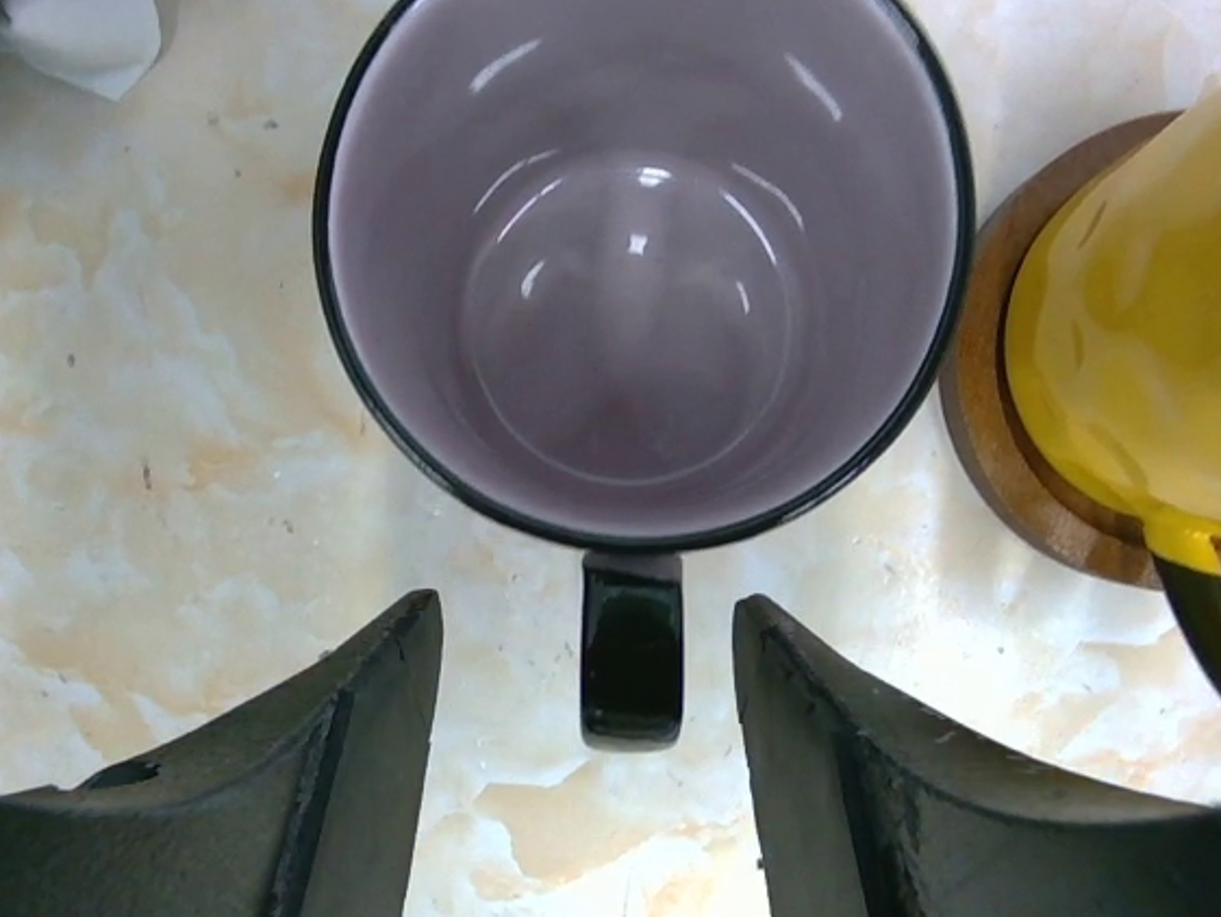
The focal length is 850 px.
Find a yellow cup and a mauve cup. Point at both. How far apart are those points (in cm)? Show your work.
Yellow cup: pixel (1139, 298), depth ≈ 13.8 cm
Mauve cup: pixel (646, 229), depth ≈ 19.6 cm
Offset in the image plane ≈ 8.3 cm
Depth offset = 19.6 - 13.8 = 5.8 cm
Total distance = sqrt(offset in the image plane^2 + depth offset^2) = sqrt(8.3^2 + 5.8^2) = 10.1 cm
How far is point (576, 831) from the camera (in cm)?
20.9
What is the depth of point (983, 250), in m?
0.19
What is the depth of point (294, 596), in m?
0.21
